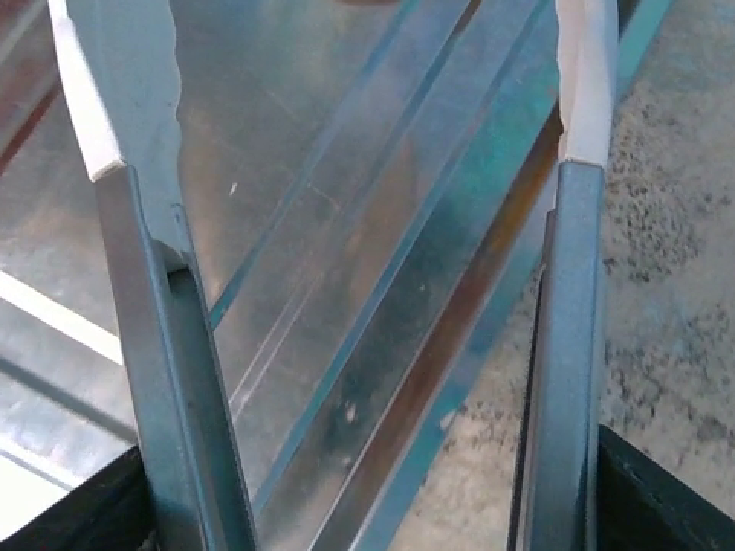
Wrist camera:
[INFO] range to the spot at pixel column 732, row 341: 235 mm
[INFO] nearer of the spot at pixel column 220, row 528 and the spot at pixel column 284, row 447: the spot at pixel column 220, row 528
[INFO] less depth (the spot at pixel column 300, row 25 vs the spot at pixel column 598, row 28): the spot at pixel column 598, row 28
